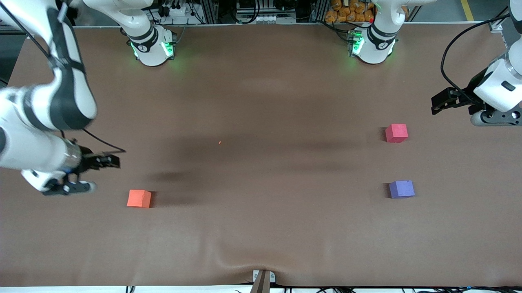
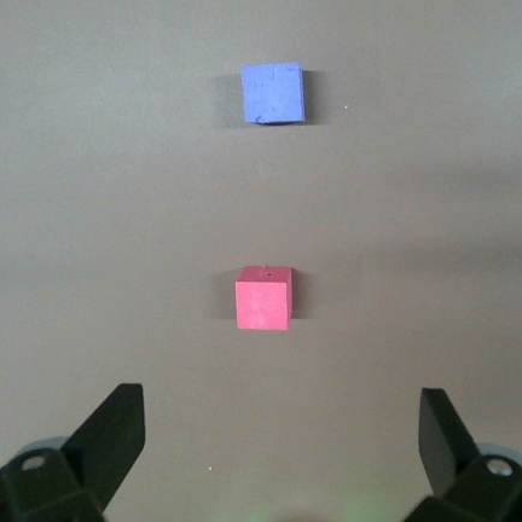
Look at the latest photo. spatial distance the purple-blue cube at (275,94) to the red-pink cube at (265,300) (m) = 0.23
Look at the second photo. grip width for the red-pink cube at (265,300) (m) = 0.07
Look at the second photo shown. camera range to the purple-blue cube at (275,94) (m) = 0.49
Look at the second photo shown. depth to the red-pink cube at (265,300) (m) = 0.54
